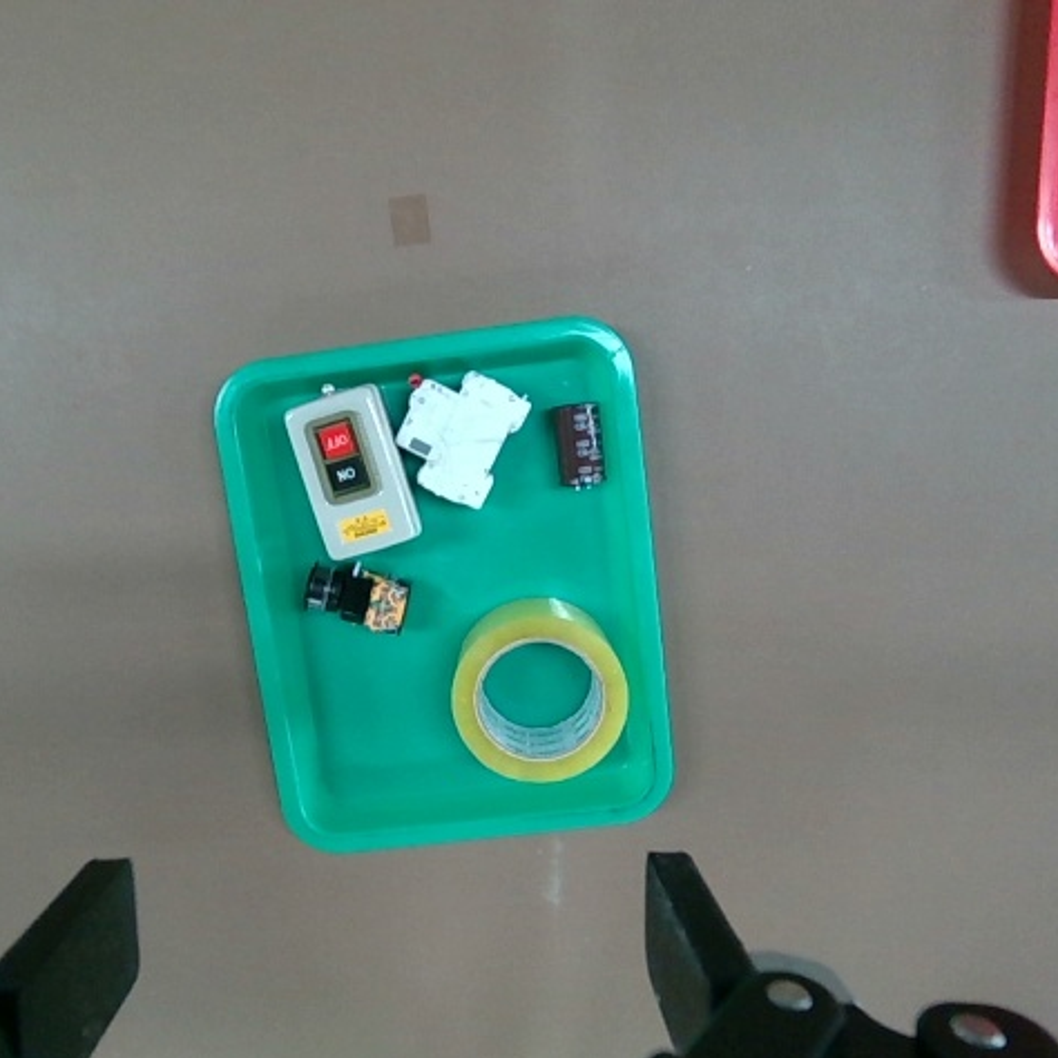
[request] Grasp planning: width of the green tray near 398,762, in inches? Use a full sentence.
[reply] The real width of the green tray near 398,762 is roughly 10.3 inches.
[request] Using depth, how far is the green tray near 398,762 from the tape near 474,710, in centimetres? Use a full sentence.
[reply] distance from the green tray near 398,762 to the tape near 474,710 is roughly 9.3 centimetres
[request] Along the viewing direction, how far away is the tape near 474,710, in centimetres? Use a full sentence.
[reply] The camera sees the tape near 474,710 at a depth of 54.1 centimetres.
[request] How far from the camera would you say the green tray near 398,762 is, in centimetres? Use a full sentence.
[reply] Looking through the camera, the green tray near 398,762 is about 60.2 centimetres away.
